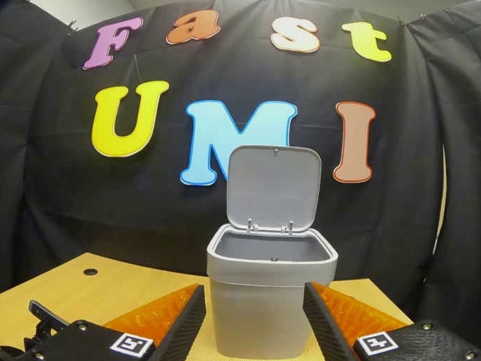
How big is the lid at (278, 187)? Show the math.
Actual size: about 19.1 cm
Opposite edges: (227, 184), (318, 191)
Size in pixels = sqrt((318 - 227)^2 + (191 - 184)^2) = 91 px
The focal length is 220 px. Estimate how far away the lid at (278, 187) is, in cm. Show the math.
Distance = focal length * actual size / size in pixels = 220 * 19.1 / 91 = 46.2 cm
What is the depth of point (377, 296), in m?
0.590
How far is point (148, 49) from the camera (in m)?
0.631
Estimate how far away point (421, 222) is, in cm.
63.6
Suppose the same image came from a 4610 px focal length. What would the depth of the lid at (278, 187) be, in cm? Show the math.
Distance = focal length * actual size / size in pixels = 4610 * 19.1 / 91 = 967.6 cm
